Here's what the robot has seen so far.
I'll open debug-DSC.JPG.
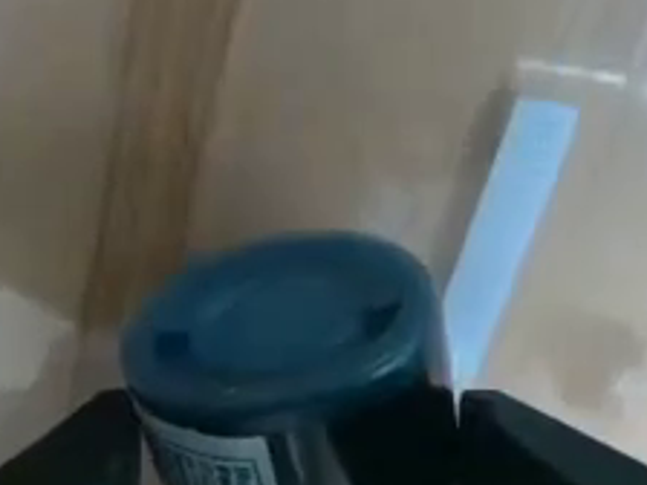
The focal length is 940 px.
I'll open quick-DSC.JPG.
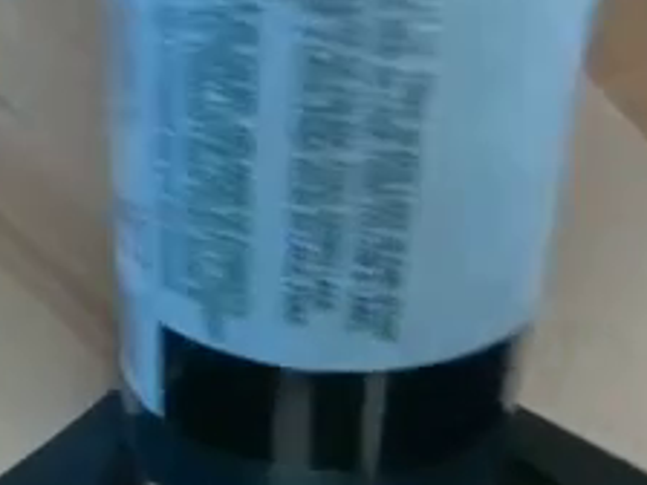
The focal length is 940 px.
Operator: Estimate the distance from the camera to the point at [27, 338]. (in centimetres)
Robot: 9.2 centimetres.
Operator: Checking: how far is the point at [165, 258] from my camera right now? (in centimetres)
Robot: 6.8 centimetres.
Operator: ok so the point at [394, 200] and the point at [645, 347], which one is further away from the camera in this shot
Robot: The point at [645, 347].
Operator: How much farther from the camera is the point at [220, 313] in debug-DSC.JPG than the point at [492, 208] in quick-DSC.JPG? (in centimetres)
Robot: 3.5 centimetres.
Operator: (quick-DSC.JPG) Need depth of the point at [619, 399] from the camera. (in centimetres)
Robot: 10.6 centimetres.
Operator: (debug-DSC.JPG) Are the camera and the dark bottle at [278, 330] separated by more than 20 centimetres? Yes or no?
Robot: No.
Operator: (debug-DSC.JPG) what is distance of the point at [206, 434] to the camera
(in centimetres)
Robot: 9.1 centimetres.
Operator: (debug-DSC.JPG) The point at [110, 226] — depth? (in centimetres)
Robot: 11.6 centimetres.
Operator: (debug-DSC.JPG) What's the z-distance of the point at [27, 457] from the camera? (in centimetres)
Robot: 8.4 centimetres.
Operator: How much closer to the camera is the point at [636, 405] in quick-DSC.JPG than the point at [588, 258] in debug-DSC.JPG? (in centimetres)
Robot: 2.9 centimetres.
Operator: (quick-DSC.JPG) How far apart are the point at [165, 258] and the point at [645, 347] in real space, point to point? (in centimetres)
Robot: 5.8 centimetres.
